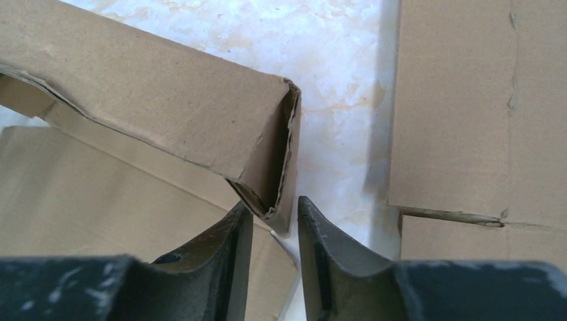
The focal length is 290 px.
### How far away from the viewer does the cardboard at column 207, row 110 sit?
approx. 11.0 centimetres

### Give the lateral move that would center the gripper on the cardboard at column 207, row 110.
left by 2.5 centimetres

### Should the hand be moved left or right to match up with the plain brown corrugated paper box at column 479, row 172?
right

